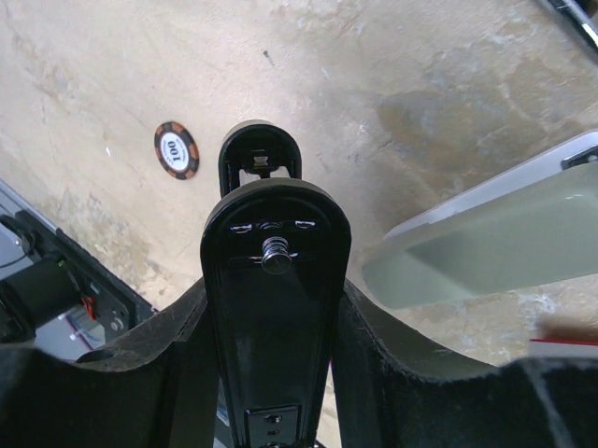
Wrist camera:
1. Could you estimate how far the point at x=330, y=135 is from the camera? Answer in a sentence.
The camera is separated from the point at x=330, y=135 by 20.5 centimetres.
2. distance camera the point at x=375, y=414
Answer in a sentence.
From the viewpoint of this photo, the point at x=375, y=414 is 6.8 centimetres away.
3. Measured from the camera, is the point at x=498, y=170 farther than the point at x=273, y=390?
yes
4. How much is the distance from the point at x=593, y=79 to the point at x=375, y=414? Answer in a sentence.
A string stretched from the point at x=593, y=79 to the point at x=375, y=414 would measure 14.1 centimetres.
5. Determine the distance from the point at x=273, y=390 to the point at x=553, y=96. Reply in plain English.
Straight-line distance, the point at x=273, y=390 to the point at x=553, y=96: 14.3 centimetres.
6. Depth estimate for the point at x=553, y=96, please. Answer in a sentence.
The picture puts the point at x=553, y=96 at a depth of 15.0 centimetres.
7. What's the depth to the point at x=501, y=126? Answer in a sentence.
The z-distance from the camera to the point at x=501, y=126 is 16.3 centimetres.
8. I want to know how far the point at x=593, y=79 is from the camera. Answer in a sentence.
From where the picture was taken, the point at x=593, y=79 is about 14.2 centimetres away.
